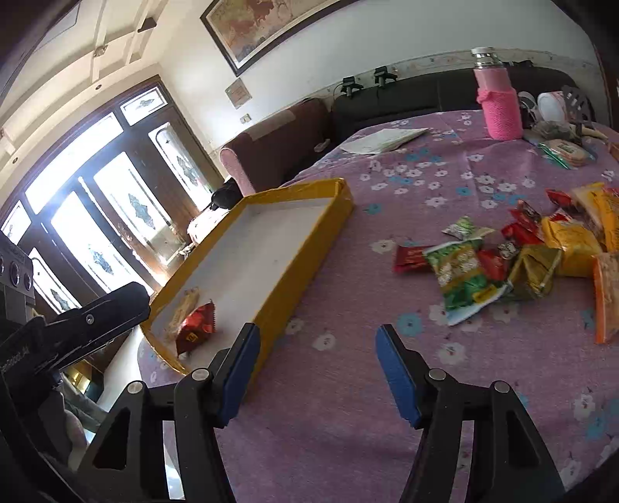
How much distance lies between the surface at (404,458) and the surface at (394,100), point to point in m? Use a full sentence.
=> Between the surface at (404,458) and the surface at (394,100), the distance is 1.63 metres.
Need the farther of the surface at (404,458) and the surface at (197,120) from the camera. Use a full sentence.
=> From the camera's viewpoint, the farther of the surface at (404,458) and the surface at (197,120) is the surface at (197,120).
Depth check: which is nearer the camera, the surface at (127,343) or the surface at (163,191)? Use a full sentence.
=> Comparing the surface at (127,343) and the surface at (163,191), the smaller distance from the camera belongs to the surface at (127,343).
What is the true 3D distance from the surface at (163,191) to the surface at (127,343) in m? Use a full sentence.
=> Going straight from the surface at (163,191) to the surface at (127,343) covers 2.00 metres.
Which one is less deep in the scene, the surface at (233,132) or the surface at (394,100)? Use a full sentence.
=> Of the surface at (394,100) and the surface at (233,132), the one nearer the lens is the surface at (394,100).
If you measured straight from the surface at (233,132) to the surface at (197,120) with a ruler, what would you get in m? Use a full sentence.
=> The straight-line distance between the surface at (233,132) and the surface at (197,120) is 0.73 metres.
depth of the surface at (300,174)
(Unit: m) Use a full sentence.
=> The distance from the camera to the surface at (300,174) comes out to 0.54 metres.
